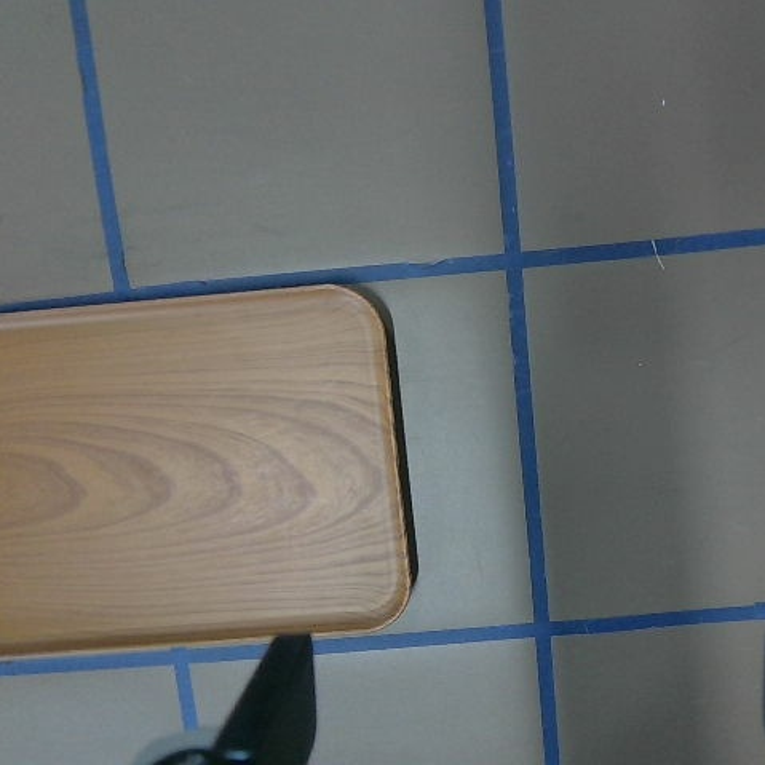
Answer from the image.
The tray at (179, 462): how far in front of the fingers, along the direction the hand points, in cm? Digits only.
31.2
Looking at the image, how far left or right of the fingertips is the tray at (179, 462), in cm?
left: 20.3
